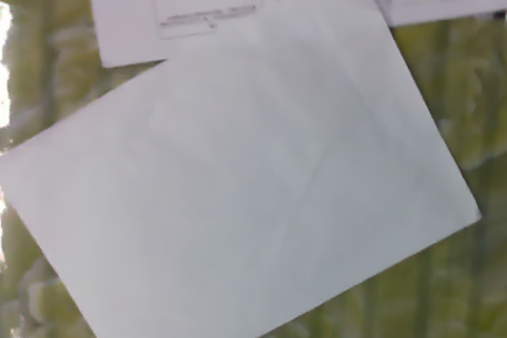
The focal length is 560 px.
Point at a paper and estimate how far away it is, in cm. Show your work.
Location: (249, 180)
Edges: (61, 275), (415, 85)
Apparent size = √((415 - 61)² + (275 - 85)²) = 402 px
Actual size ≈ 29.4 cm
Distance from the camera = focal length × actual size / apparent size = 560 × 29.4 / 402 = 41.0 cm
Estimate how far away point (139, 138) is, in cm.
40.4
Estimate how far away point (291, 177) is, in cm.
41.0
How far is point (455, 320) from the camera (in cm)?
42.5
